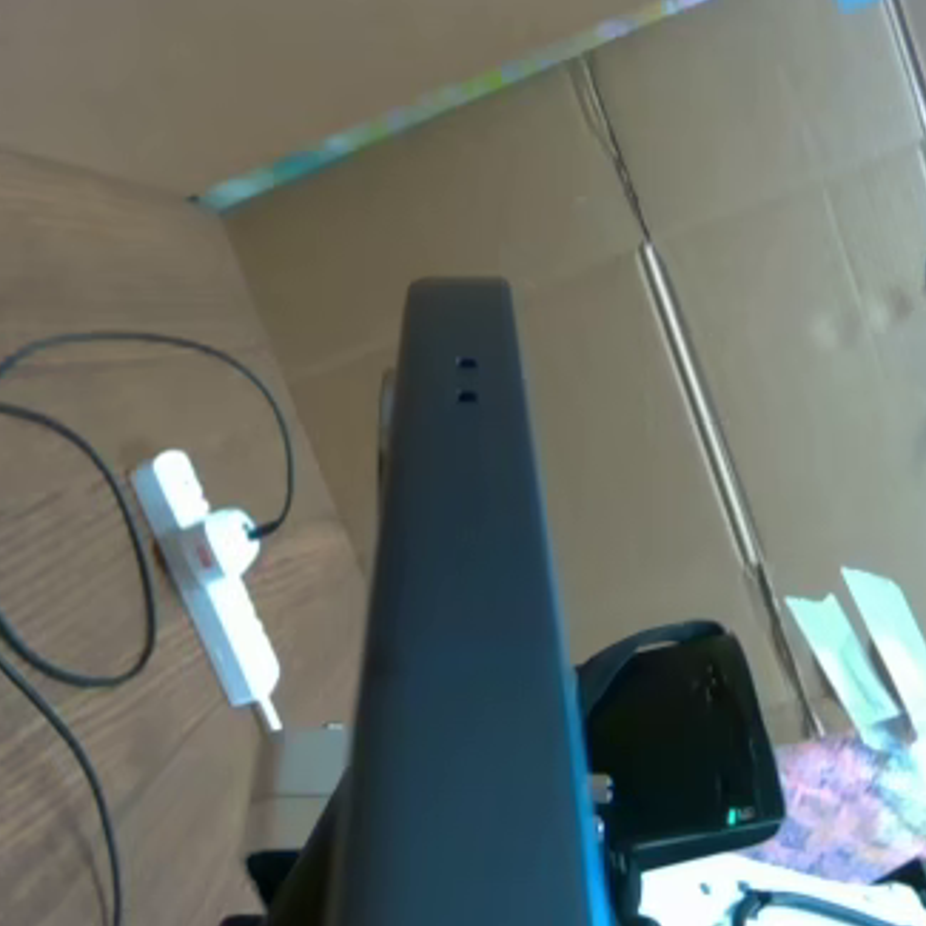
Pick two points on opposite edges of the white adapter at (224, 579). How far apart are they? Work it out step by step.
Real size ≈ 21.1 cm
Edge pixels: (169, 450), (272, 691)
Size in the image = √((272 − 169)² + (691 − 450)²) = 262 px
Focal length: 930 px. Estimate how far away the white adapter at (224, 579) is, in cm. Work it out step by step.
Depth = focal length × real size ÷ size in the image = 930 × 21.1 ÷ 262 = 74.9 cm
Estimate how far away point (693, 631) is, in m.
0.281
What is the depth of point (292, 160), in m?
1.004
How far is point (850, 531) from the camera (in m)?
1.038
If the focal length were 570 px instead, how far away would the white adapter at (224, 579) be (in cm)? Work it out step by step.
Depth = focal length × real size ÷ size in the image = 570 × 21.1 ÷ 262 = 45.9 cm
